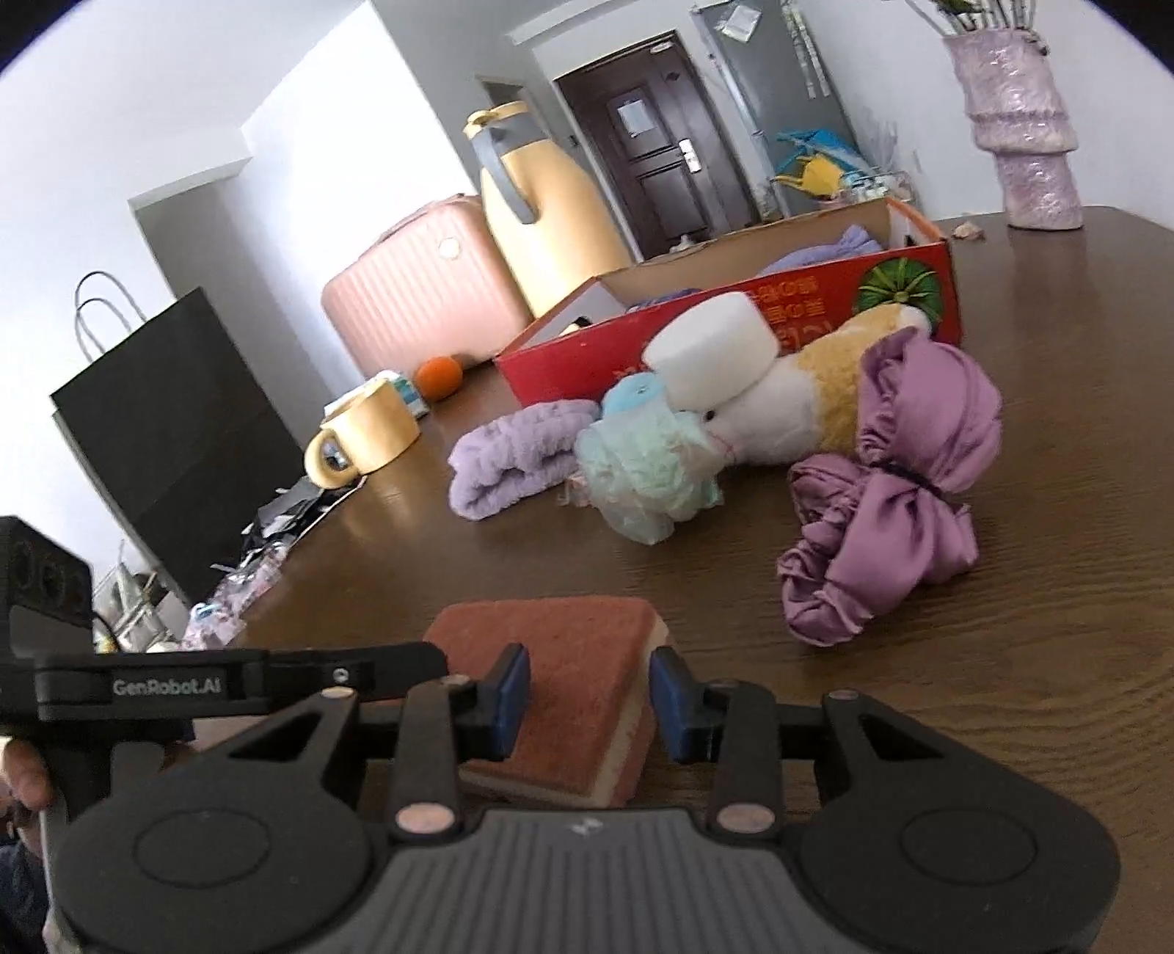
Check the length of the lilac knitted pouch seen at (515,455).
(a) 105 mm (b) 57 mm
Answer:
a
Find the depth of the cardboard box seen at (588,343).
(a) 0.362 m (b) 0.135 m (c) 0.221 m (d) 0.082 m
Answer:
a
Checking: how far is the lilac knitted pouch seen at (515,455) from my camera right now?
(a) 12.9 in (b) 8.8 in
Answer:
a
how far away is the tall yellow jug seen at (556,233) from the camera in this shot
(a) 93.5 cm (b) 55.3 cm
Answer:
b
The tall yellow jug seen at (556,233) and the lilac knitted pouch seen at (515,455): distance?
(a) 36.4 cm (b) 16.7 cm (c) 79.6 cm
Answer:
a
